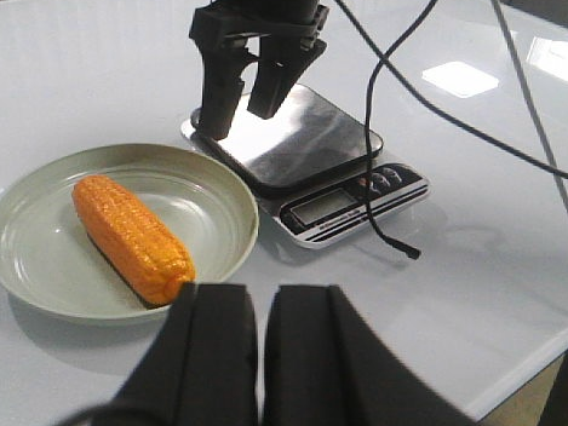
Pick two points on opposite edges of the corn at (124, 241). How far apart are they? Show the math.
Real size ≈ 4.5 cm
Edge pixels: (106, 258), (155, 214)
Size in the image = √((155 - 106)² + (258 - 214)²) = 66 px
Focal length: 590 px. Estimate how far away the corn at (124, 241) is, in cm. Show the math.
Distance = focal length × real size / size in the image = 590 × 4.5 / 66 = 40.2 cm
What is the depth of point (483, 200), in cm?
53.4
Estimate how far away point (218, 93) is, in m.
0.400
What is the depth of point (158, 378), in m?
0.082
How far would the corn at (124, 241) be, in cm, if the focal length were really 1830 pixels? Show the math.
Distance = focal length × real size / size in the image = 1830 × 4.5 / 66 = 124.8 cm
